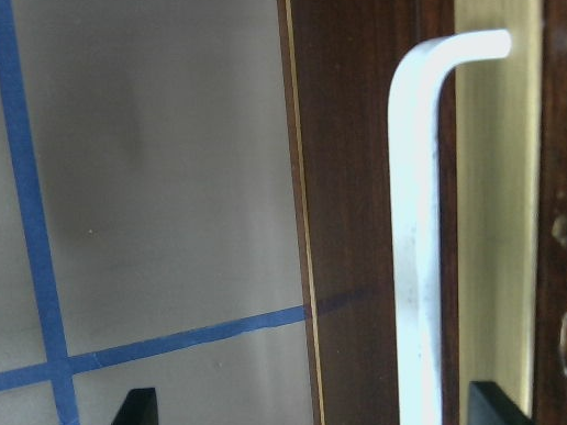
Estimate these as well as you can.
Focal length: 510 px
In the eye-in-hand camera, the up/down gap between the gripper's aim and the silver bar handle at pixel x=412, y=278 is 4 cm up.
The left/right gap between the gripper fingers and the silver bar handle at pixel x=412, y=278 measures 3 cm to the right.
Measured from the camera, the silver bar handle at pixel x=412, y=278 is 15 cm away.
